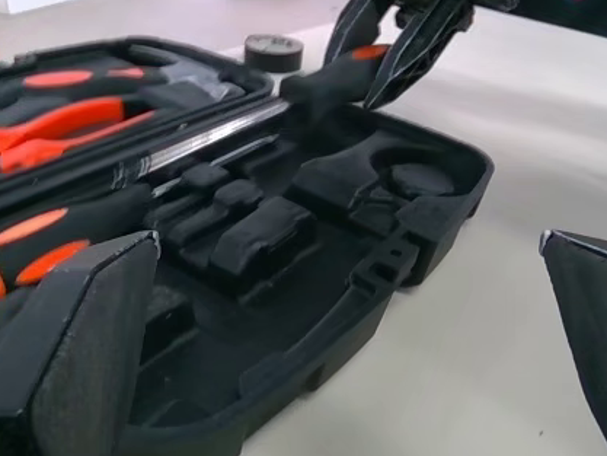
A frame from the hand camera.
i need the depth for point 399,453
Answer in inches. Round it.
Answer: 7 in, roughly.
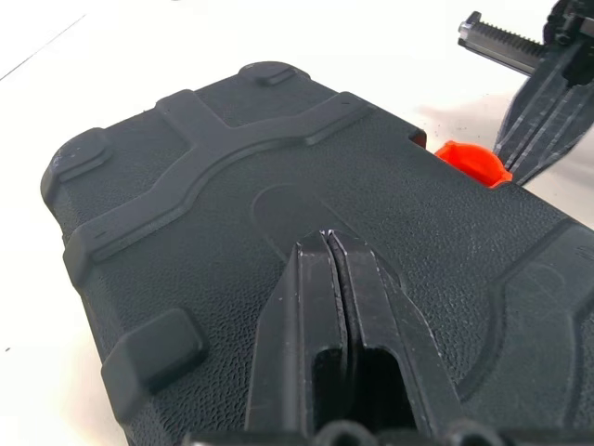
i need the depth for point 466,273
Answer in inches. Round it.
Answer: 4 in, roughly.
